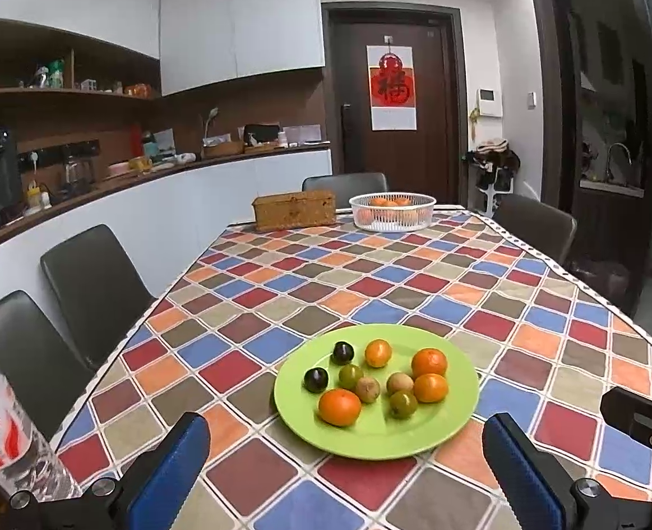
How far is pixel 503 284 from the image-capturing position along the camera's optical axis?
585 millimetres

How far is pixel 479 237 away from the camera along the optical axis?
868 mm

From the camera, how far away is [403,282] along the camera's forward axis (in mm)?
620

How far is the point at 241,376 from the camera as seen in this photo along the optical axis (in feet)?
1.325

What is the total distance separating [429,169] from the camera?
247.2 cm

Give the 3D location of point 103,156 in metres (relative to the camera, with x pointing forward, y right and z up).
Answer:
(1.657, -1.300, 0.690)

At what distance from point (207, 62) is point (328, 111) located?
857mm

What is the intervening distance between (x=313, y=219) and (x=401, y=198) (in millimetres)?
298

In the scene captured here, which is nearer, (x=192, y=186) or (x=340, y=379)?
(x=340, y=379)

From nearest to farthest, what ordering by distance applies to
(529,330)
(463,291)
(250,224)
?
(529,330)
(463,291)
(250,224)

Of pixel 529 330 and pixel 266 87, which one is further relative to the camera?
pixel 266 87

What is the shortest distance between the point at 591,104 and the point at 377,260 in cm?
270.1

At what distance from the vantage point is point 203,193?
6.693 feet

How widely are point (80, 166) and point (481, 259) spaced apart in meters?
1.727

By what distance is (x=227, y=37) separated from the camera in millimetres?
1705

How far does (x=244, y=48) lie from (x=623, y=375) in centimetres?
221.4

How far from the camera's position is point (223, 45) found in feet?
5.646

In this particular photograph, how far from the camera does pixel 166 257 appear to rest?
1.631m

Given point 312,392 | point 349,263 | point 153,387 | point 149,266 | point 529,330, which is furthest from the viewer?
point 149,266

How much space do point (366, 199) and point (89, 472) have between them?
1029 mm

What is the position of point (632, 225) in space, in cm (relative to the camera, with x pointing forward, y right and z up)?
(177.3, 221.0, 40.5)

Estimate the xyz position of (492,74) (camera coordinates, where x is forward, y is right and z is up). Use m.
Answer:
(2.025, 1.157, 1.442)

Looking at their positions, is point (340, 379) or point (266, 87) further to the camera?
point (266, 87)
